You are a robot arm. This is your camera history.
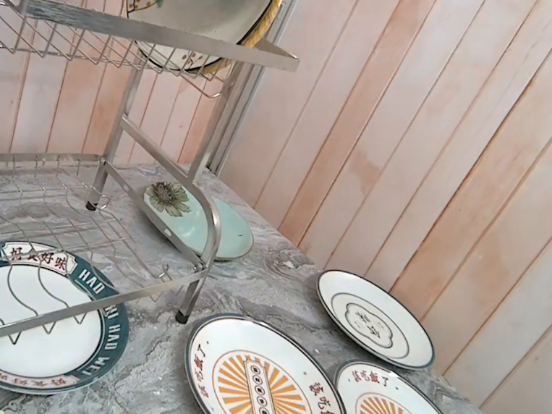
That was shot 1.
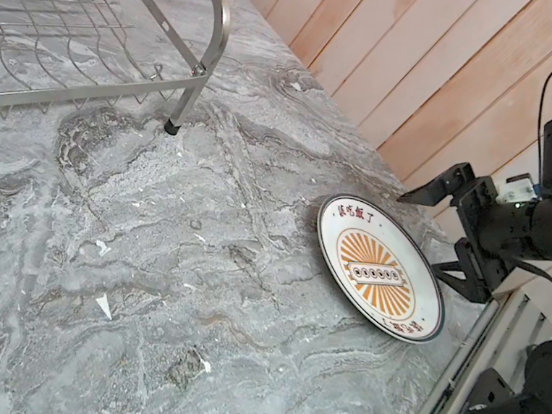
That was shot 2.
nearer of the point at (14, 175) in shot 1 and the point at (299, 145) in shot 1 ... point at (14, 175) in shot 1
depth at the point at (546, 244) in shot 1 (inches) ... 32.2
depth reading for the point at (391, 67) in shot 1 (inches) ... 35.7
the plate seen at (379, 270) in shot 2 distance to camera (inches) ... 23.8
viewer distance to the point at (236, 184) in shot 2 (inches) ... 21.3
